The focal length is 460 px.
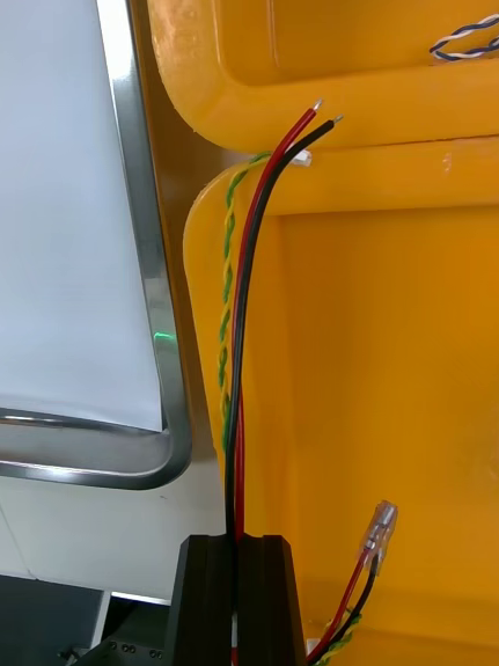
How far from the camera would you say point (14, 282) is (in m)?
0.217

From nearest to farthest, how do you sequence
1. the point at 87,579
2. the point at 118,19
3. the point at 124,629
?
the point at 118,19
the point at 87,579
the point at 124,629

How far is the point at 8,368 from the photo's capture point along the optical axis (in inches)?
9.58

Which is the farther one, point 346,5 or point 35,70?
point 35,70

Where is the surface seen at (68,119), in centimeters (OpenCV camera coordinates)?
(-7.2, -8.5, 17.8)

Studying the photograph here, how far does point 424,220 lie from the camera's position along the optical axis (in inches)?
6.90

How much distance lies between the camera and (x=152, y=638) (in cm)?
53.9

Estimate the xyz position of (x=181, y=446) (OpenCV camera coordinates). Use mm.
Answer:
(-31, 51, 208)

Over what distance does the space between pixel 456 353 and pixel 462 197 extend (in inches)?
3.64

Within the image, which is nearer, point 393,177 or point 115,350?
point 393,177

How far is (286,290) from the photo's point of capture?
7.80 inches

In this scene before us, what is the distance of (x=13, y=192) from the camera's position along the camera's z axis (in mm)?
196

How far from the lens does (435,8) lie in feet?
0.472

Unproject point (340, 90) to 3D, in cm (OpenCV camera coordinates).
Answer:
(2.2, -5.9, 11.1)

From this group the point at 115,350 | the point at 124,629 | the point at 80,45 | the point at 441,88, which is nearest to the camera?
the point at 441,88

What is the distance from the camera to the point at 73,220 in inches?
7.76

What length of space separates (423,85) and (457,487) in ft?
0.621

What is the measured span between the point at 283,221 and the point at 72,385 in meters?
0.140

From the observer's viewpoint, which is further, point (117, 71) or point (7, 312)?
point (7, 312)

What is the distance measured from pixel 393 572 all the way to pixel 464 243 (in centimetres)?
19.1

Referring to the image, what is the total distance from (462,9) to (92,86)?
0.428 ft

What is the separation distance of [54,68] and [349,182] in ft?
0.416

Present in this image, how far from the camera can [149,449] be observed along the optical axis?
0.749 feet
